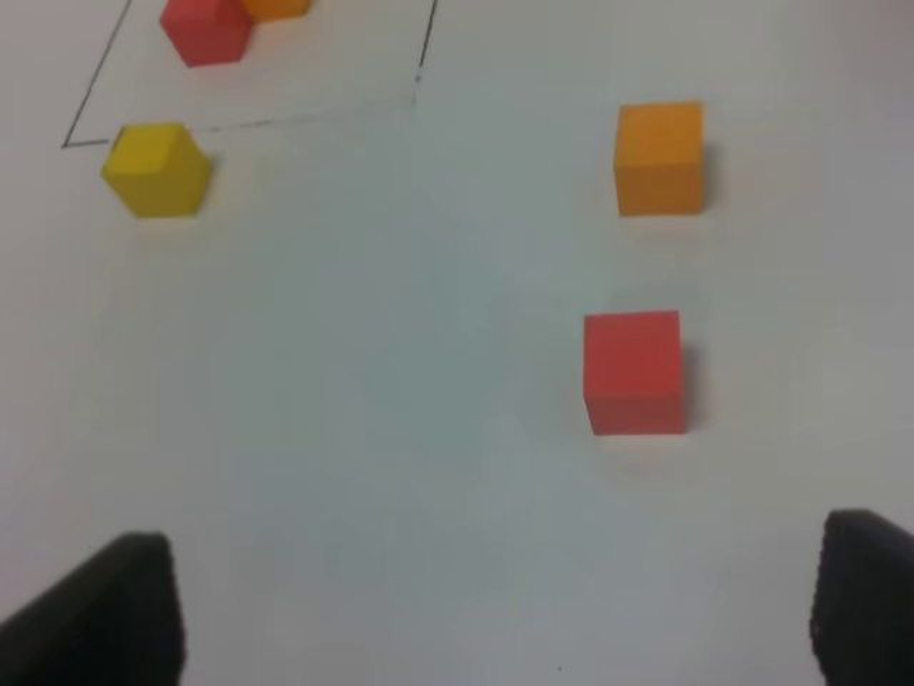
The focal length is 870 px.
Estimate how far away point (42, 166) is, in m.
0.581
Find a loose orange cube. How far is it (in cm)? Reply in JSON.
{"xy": [660, 159], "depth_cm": 41.3}
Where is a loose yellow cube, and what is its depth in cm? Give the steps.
Pixel: (156, 170)
Edges: (103, 170), (210, 170)
Apparent span = 210 - 103 = 107 px
Actual span: about 6.1 cm
Distance = focal length * actual span / apparent span = 870 * 6.1 / 107 = 49.6 cm
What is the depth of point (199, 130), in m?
0.565
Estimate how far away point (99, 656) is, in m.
0.096
